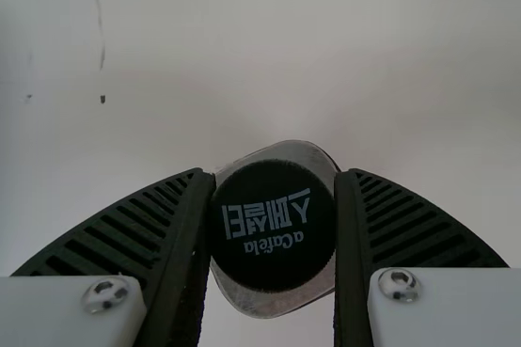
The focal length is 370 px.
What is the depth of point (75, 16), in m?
0.301
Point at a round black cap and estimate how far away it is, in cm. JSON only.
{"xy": [273, 209], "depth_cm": 10.7}
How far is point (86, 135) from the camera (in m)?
0.280
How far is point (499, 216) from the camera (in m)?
0.274
